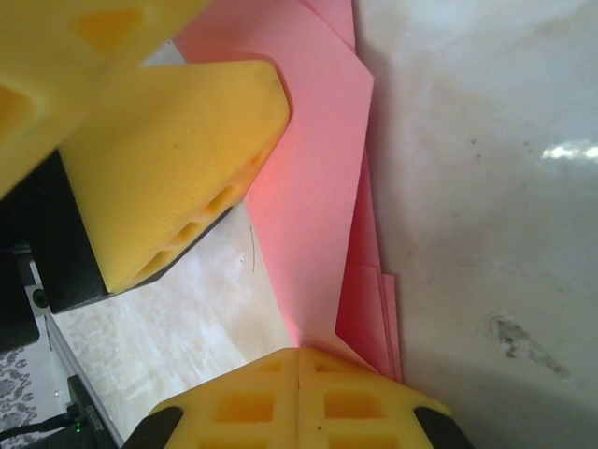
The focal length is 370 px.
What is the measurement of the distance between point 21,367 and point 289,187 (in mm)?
678

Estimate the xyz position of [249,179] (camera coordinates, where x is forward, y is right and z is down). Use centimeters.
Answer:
(9.1, -1.2, -1.2)

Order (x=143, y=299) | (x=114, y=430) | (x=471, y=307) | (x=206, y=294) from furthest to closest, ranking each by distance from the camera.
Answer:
(x=114, y=430) → (x=143, y=299) → (x=206, y=294) → (x=471, y=307)

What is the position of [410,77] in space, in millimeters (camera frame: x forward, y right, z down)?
(63, 19, -26)

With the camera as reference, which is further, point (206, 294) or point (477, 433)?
point (206, 294)

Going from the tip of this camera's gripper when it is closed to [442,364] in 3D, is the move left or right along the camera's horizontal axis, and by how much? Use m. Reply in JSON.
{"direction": "right", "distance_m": 0.026}

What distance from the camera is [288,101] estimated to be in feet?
0.265

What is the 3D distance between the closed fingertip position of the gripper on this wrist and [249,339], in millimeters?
29

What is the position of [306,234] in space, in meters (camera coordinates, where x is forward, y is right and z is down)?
(0.084, 0.002, 0.001)

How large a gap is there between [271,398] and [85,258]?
52 mm

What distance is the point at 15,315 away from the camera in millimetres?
82

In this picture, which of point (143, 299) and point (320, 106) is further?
point (143, 299)

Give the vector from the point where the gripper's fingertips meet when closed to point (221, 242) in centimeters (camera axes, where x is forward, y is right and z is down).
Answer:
(2.7, -2.6, -3.1)

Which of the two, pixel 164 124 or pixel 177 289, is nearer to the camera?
pixel 164 124

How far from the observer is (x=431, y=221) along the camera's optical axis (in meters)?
0.064

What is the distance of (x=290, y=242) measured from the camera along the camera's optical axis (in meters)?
0.089

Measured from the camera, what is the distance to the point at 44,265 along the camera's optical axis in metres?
0.084

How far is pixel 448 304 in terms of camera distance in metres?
0.064

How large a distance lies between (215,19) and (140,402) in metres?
0.227

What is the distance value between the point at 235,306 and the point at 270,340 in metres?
0.019

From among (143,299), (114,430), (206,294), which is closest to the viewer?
(206,294)

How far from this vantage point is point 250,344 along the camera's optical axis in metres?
0.117

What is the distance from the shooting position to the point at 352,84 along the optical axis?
0.225 ft

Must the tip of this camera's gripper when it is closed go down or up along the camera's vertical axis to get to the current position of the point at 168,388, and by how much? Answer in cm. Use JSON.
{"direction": "down", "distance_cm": 4.6}

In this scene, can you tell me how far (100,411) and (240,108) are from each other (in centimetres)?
36.5

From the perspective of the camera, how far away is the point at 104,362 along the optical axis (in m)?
0.293

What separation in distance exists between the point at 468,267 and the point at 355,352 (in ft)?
0.109
